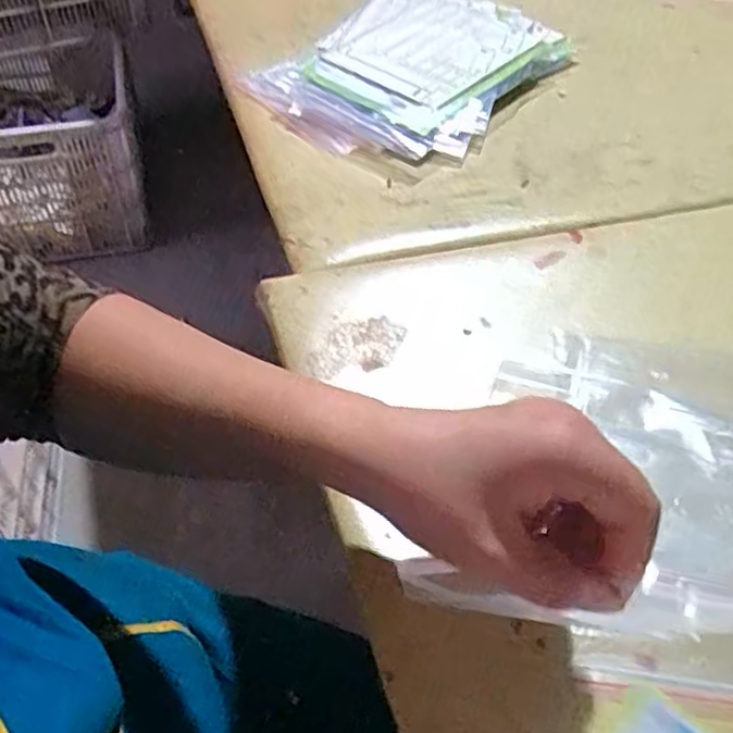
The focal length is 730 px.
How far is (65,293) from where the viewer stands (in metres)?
0.378

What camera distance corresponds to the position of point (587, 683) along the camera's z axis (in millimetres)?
332

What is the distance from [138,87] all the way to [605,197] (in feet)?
5.127

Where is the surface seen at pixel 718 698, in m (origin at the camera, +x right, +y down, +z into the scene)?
(0.163, 0.154, 0.332)

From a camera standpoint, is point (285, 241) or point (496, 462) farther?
point (285, 241)

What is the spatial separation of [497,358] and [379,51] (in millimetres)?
351

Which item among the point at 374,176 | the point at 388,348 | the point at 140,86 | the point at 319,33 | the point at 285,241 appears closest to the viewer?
the point at 388,348

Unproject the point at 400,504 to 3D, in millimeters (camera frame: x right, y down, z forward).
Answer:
(14, 57, 298)

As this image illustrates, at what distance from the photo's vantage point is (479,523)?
28.1 cm

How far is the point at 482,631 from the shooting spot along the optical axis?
0.354 metres

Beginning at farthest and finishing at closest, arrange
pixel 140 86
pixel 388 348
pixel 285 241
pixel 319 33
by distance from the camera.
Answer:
1. pixel 140 86
2. pixel 319 33
3. pixel 285 241
4. pixel 388 348

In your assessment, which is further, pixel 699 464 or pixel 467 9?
pixel 467 9

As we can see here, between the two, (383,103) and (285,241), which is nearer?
(285,241)

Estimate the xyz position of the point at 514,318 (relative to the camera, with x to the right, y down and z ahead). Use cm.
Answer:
(10.0, -3.2, 50.1)

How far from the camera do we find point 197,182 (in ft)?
6.318

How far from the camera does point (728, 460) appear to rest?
1.402 feet

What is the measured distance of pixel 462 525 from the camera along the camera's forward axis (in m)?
0.283

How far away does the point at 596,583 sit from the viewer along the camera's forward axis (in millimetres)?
289

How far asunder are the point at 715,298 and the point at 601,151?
0.208 metres

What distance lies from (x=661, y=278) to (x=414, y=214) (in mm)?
189

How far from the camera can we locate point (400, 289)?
1.691 feet

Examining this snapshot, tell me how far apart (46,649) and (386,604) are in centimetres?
16.3

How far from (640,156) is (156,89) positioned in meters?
1.481
